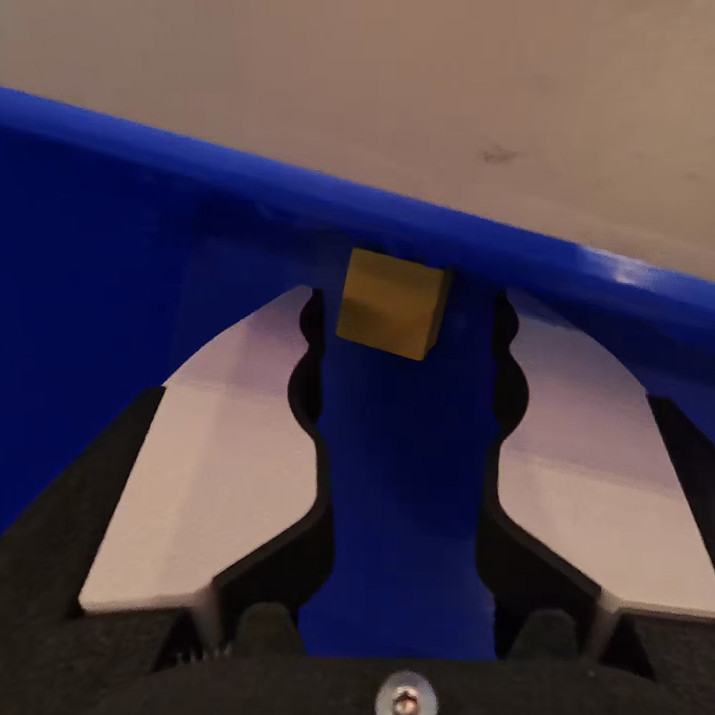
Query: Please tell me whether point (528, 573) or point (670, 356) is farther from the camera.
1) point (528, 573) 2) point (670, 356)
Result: 2
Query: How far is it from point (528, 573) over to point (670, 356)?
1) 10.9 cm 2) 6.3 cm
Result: 1
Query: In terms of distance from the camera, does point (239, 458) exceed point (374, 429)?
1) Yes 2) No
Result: 2
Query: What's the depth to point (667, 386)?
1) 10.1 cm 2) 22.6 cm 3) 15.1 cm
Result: 3
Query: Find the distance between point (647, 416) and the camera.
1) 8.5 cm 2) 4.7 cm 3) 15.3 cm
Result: 1
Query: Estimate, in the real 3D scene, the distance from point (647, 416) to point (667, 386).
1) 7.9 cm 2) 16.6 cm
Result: 1
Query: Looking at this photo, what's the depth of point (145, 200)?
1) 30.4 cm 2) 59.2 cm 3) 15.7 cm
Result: 3
